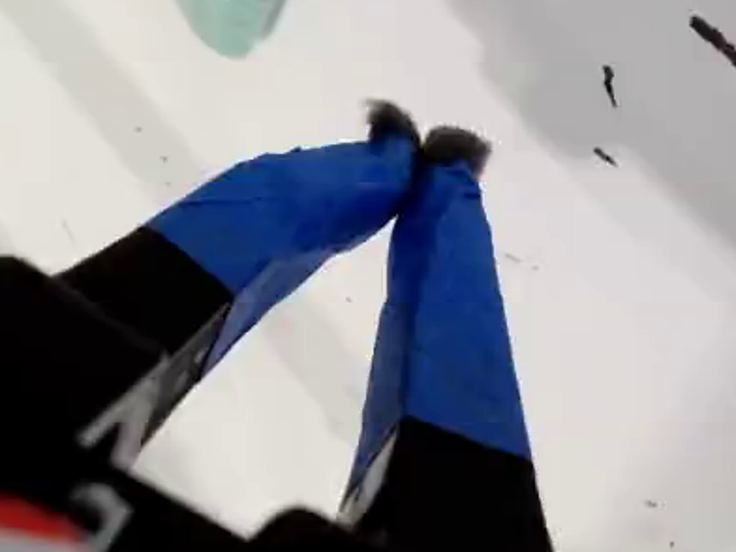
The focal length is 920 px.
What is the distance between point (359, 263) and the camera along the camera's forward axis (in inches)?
11.38

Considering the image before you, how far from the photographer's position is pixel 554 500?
26.4 centimetres

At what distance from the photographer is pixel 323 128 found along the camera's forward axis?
0.26 meters

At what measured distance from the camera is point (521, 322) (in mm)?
243
